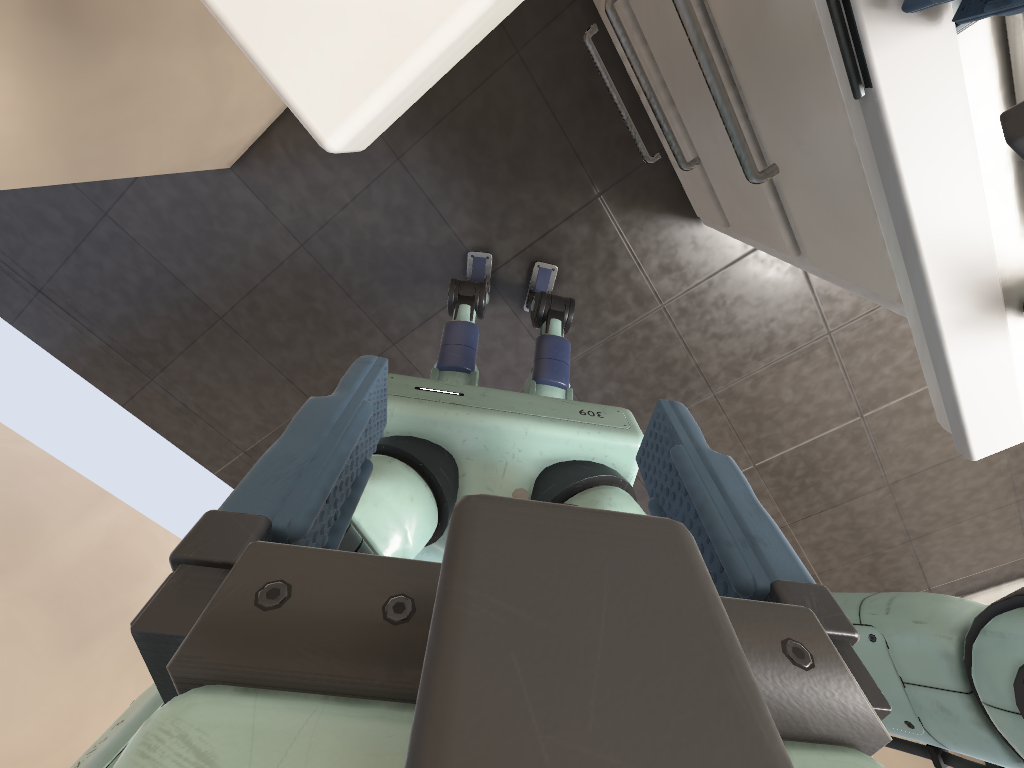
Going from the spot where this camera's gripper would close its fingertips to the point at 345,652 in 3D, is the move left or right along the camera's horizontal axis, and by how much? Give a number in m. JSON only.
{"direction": "left", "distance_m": 0.024}

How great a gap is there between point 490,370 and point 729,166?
923mm

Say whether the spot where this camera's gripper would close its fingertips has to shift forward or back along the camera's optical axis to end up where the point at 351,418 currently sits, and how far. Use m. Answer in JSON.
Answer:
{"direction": "back", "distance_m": 0.042}

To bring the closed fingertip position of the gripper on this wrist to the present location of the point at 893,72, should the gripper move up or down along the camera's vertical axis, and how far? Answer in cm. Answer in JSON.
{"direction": "up", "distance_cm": 25.0}

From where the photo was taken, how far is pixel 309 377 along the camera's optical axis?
153.0cm

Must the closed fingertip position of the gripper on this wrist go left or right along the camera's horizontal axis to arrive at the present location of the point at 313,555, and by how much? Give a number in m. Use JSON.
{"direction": "left", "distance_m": 0.034}

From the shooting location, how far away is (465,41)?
0.236m

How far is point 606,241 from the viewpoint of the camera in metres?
1.287

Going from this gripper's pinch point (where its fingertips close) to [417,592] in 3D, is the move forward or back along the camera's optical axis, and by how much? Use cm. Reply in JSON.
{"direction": "back", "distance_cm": 9.3}

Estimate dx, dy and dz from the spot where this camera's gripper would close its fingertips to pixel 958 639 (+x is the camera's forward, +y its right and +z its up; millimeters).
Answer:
(57, 219, -117)

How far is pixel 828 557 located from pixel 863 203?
2.021 metres

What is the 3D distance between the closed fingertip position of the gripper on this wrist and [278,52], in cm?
22.5

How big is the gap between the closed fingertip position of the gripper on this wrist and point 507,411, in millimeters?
405

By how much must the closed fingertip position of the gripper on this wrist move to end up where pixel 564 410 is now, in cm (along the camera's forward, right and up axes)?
(43.2, 6.9, -2.6)

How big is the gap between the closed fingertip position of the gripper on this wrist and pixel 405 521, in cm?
37.3

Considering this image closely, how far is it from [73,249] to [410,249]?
3.391 feet

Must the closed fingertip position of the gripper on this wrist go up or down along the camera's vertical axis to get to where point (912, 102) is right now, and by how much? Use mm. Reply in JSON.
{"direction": "up", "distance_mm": 233}

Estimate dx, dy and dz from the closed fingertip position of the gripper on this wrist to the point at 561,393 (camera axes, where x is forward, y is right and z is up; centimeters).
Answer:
(64.7, 8.9, -0.8)

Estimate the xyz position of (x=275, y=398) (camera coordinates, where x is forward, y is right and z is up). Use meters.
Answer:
(1.576, -0.861, -0.053)

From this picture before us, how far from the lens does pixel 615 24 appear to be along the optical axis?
2.342 ft
